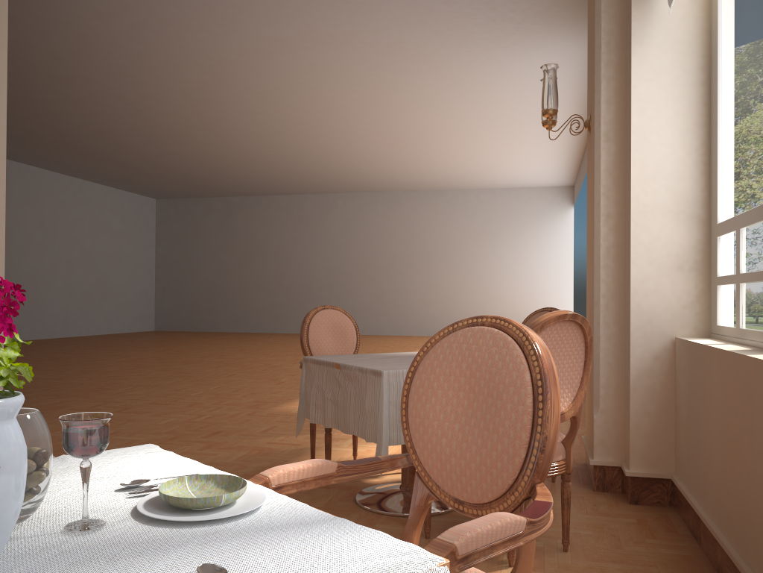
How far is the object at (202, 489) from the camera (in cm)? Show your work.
Edges: (158, 491), (246, 488)
Physical size ≈ 12.0 cm
Size in the image = √((246 − 158)² + (491 − 488)²) = 88 px
Focal length ≈ 660 px
Depth = focal length × physical size ÷ size in the image = 660 × 12.0 ÷ 88 = 90.0 cm
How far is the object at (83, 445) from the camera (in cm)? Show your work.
Edges: (85, 411), (85, 531)
Physical size ≈ 14.7 cm
Size in the image = 531 − 411 = 120 px
Depth = focal length × physical size ÷ size in the image = 660 × 14.7 ÷ 120 = 80.8 cm
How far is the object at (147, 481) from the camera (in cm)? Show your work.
Edges: (120, 483), (185, 475)
Physical size ≈ 10.1 cm
Size in the image = √((185 − 120)² + (483 − 475)²) = 65 px
Depth = focal length × physical size ÷ size in the image = 660 × 10.1 ÷ 65 = 102.6 cm
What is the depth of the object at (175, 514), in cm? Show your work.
Edges: (137, 509), (265, 499)
Physical size ≈ 17.5 cm
Size in the image = √((265 − 137)² + (509 − 499)²) = 128 px
Depth = focal length × physical size ÷ size in the image = 660 × 17.5 ÷ 128 = 90.2 cm
